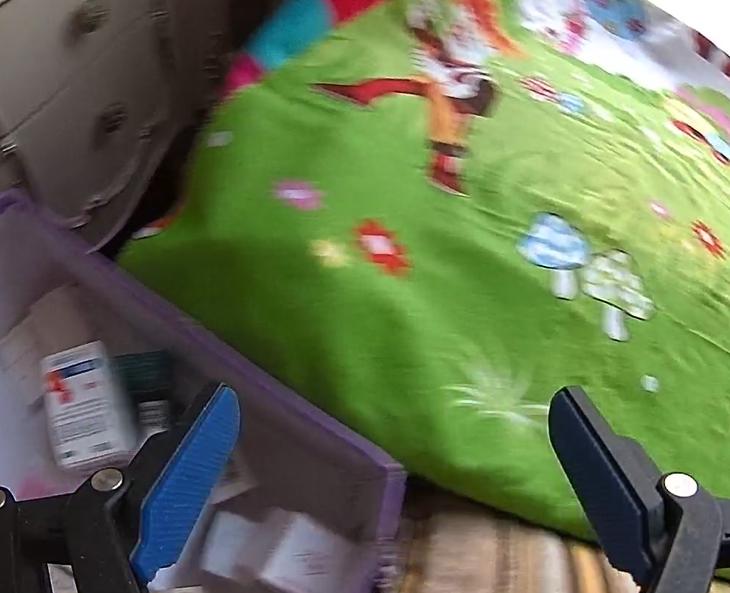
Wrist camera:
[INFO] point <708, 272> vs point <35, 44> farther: Point <708, 272>.
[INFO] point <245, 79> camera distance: 240mm.
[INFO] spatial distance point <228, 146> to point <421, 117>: 141mm.
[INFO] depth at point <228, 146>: 223mm.
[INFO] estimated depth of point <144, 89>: 391mm.
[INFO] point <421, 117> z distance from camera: 297mm.
